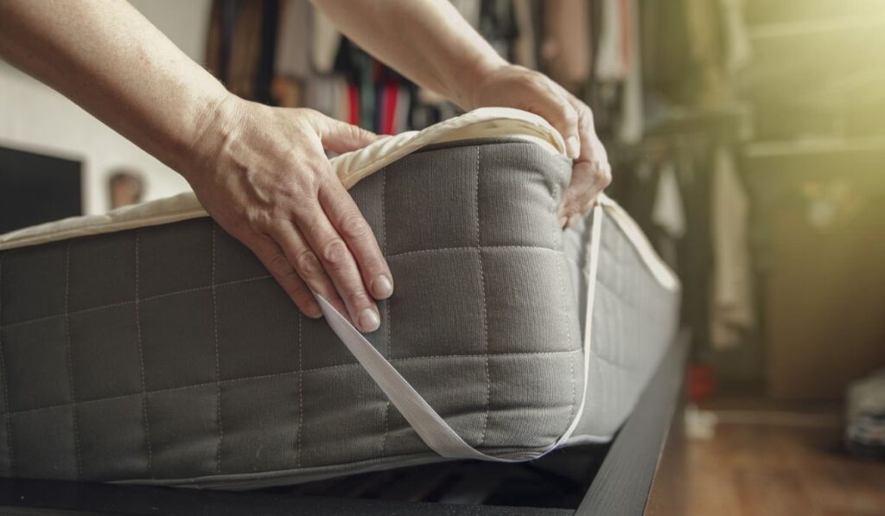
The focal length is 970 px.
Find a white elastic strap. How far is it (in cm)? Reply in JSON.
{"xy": [417, 403], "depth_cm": 62.6}
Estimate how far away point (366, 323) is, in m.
0.638
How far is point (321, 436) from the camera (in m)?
0.662
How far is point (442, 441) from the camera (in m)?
0.630
